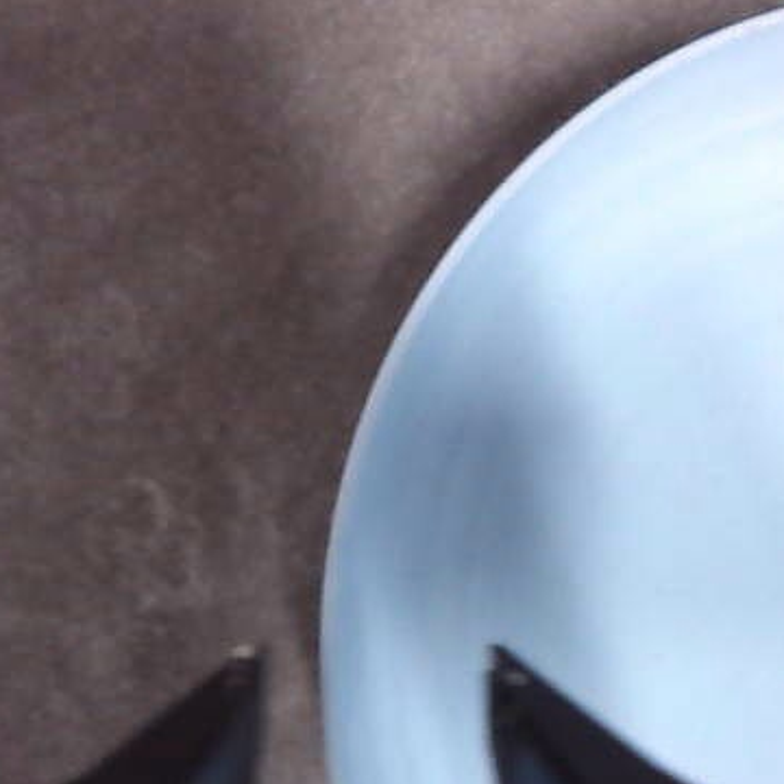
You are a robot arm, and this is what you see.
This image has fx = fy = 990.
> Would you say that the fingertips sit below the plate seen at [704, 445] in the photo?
Yes.
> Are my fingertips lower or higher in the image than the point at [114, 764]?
Higher.
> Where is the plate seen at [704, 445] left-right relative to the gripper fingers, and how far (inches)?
Right 2.3 in.
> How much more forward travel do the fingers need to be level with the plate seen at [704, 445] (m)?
0.049 m.
